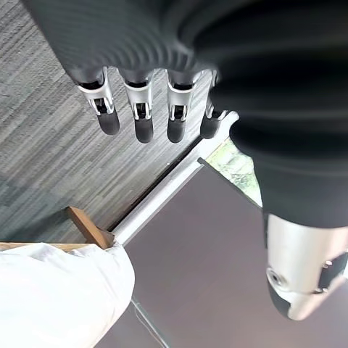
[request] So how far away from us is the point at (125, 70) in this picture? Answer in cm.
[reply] 11.8 centimeters.
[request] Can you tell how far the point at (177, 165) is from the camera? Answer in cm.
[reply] 153.1 centimeters.
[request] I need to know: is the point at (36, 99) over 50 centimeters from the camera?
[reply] Yes.
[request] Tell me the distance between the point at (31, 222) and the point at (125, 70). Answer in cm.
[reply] 105.2 centimeters.
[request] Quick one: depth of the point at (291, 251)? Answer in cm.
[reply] 9.8 centimeters.
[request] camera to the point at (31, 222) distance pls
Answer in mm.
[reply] 958 millimeters.
